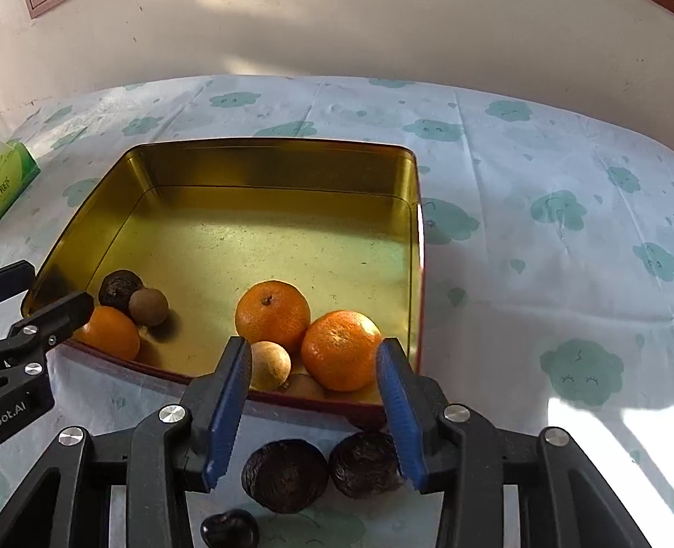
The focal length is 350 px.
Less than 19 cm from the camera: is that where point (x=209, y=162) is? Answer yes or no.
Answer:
no
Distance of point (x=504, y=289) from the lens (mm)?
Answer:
Roughly 216 mm from the viewpoint.
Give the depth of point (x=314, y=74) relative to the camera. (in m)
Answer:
Its depth is about 0.52 m.
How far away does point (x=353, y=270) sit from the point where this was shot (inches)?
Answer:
Roughly 9 in.
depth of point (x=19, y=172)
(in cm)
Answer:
Approximately 30 cm.
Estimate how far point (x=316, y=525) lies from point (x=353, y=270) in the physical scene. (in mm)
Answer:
approx 156 mm
